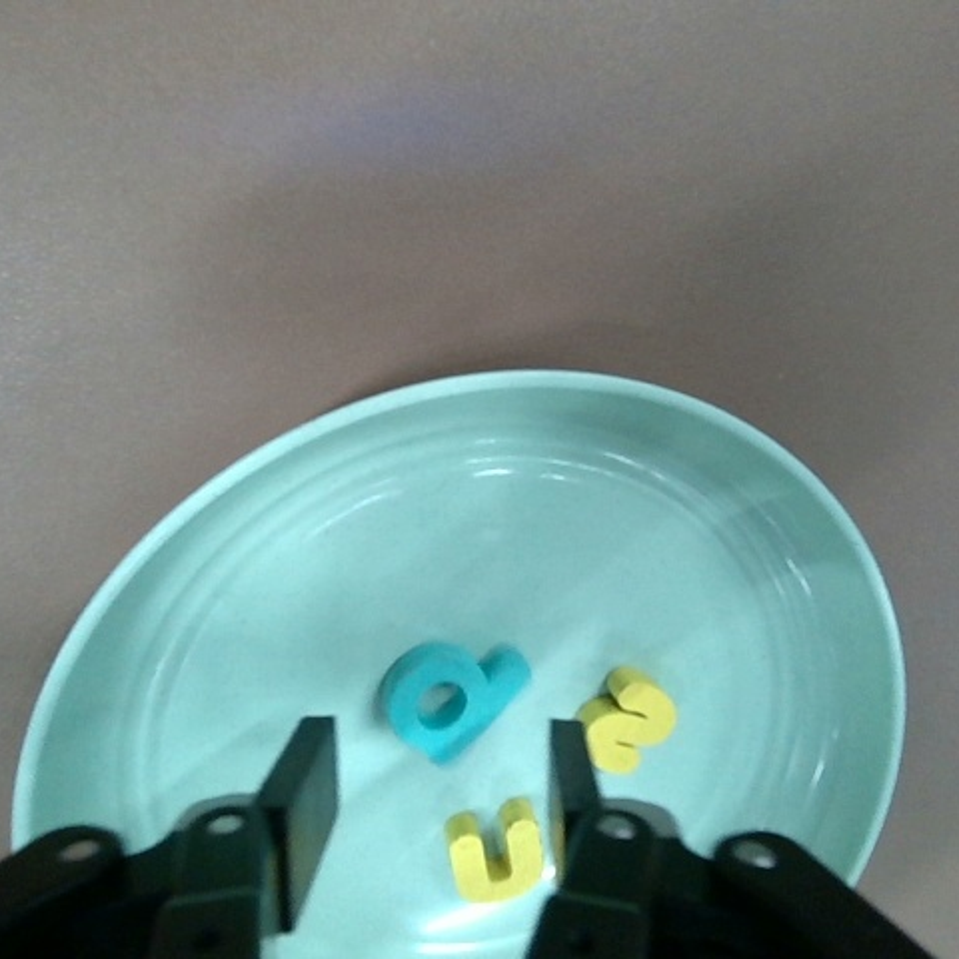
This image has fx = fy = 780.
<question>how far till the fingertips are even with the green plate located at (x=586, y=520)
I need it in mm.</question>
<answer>I'd say 22 millimetres.</answer>
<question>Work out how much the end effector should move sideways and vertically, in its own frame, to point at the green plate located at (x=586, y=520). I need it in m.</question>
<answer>Move the gripper 0.032 metres to the right and 0.049 metres up.</answer>
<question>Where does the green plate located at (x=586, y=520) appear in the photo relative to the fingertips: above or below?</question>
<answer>The green plate located at (x=586, y=520) appears above the fingertips in the photo.</answer>
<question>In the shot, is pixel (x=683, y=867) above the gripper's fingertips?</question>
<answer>No.</answer>
